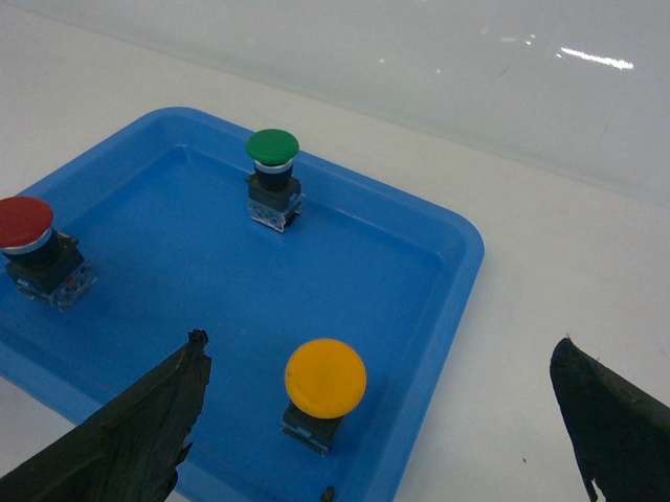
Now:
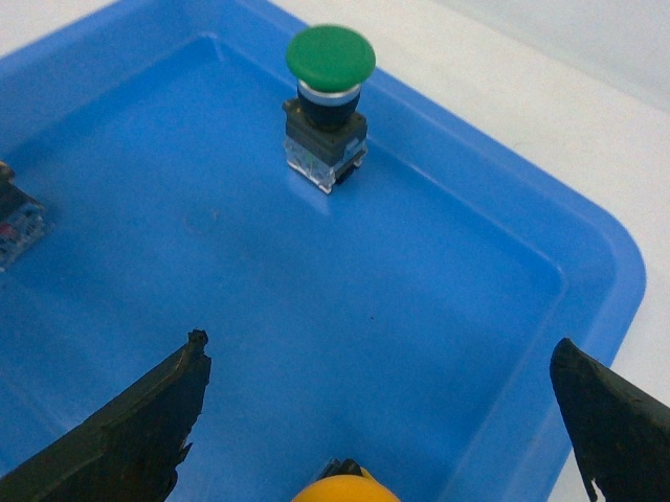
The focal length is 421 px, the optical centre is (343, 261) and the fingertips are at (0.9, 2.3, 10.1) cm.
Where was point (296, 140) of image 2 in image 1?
[257, 200]
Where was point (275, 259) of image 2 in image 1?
[254, 277]
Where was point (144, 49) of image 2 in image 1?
[139, 159]
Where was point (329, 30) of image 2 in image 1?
[269, 131]
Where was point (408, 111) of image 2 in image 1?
[327, 174]
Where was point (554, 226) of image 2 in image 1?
[428, 228]
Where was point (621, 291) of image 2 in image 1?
[469, 257]
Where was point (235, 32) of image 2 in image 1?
[199, 141]
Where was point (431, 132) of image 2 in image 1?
[343, 184]
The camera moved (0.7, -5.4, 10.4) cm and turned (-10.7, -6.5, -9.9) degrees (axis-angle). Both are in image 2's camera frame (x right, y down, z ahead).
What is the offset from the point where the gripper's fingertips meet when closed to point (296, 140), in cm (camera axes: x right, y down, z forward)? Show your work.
Match in image 1: (257, 200)
Lens distortion: small
With the camera's turn undone = (257, 200) rotated by (10.7, 6.5, 9.9) degrees = (322, 108)
Shift in y = 108 - 140 = -32 px
Pixels from centre = 108 - 261 = -153 px
Depth = (focal length × move down - pixels from centre × move ahead) / shift = (421 × (-5.4) - (-153) × 10.4) / (-32) = (-2273.4 - (-1591.2)) / (-32) = -682.2 / (-32) = 21.3 cm
Right of the camera = (x - centre x) × depth / focal length = (296 - 343) × 21.3 / 421 = -2.4 cm
Down from the camera = (y - centre y) × depth / focal length = (140 - 261) × 21.3 / 421 = -6.1 cm
Offset = (right, down, depth) - fingertips = (-2.4, -6.1, 21.3) - (0.9, 2.3, 10.1) = (-3.3, -8.4, 11.2) cm
Is that point where the fingertips would close? no
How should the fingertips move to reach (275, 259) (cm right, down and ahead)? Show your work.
Match in image 1: (254, 277)
Lens distortion: small
With the camera's turn undone = (254, 277) rotated by (10.7, 6.5, 9.9) degrees = (307, 187)
Shift in y = 187 - 259 = -72 px
Pixels from centre = 187 - 261 = -74 px
Depth = (focal length × move down - pixels from centre × move ahead) / shift = (421 × (-5.4) - (-74) × 10.4) / (-72) = (-2273.4 - (-769.6)) / (-72) = -1503.8 / (-72) = 20.9 cm
Right of the camera = (x - centre x) × depth / focal length = (275 - 343) × 20.9 / 421 = -3.4 cm
Down from the camera = (y - centre y) × depth / focal length = (259 - 261) × 20.9 / 421 = -0.1 cm
Offset = (right, down, depth) - fingertips = (-3.4, -0.1, 20.9) - (0.9, 2.3, 10.1) = (-4.3, -2.4, 10.8) cm
Is that point where the fingertips would close? no
